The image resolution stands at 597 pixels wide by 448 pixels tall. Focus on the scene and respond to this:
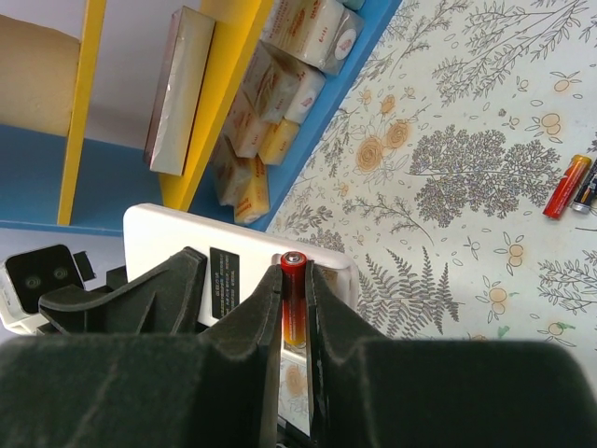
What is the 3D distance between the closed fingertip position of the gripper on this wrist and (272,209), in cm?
40.5

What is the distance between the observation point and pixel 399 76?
1.239 feet

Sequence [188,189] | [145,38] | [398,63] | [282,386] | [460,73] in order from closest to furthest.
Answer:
1. [460,73]
2. [398,63]
3. [188,189]
4. [282,386]
5. [145,38]

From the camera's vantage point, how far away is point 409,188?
0.356 metres

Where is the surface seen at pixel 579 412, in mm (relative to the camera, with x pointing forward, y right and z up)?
(30, 23, -15)

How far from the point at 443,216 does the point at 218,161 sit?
37.9 centimetres

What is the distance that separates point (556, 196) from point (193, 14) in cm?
40.9

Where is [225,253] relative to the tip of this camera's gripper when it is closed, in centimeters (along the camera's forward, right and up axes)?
(1.6, -3.2, 0.8)

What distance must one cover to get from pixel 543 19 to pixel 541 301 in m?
0.207

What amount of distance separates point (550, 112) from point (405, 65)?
159 mm

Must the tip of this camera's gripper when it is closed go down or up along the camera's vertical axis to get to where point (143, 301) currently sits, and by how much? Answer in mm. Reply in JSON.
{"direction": "down", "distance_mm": 19}

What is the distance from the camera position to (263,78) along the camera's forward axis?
18.84 inches

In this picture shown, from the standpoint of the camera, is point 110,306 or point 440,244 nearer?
point 110,306

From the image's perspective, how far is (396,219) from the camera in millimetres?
365

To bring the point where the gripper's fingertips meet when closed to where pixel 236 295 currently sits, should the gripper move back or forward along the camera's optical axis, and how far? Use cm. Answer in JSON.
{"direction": "forward", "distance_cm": 1.9}

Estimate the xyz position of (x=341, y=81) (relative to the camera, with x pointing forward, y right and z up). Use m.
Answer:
(0.438, 0.052, 0.175)

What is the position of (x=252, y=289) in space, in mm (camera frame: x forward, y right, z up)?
(163, -21, -27)

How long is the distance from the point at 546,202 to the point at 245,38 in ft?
0.985

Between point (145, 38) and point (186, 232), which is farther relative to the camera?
point (145, 38)

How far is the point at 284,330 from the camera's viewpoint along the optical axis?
151mm

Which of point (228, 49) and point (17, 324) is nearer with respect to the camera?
point (17, 324)

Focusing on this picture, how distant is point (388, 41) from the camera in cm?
39.6

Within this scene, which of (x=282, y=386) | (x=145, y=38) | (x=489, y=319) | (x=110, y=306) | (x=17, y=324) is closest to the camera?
(x=110, y=306)

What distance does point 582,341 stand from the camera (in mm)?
231

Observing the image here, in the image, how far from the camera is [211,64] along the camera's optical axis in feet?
1.422

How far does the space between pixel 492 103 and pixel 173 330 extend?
29.0 centimetres

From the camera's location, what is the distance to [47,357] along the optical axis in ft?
0.109
